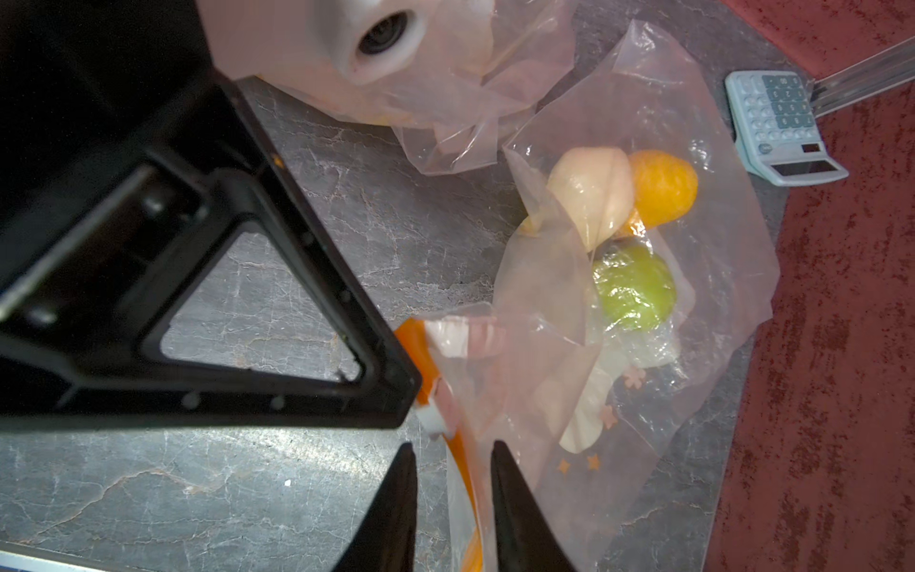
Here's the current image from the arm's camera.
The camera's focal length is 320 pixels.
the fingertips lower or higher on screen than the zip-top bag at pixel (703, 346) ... Lower
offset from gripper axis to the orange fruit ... Right 188 millimeters, then up 31 millimeters
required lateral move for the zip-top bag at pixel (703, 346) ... Right
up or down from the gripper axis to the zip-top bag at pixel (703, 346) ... Down
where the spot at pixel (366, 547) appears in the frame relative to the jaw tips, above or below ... Below
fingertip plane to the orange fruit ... 234 millimeters
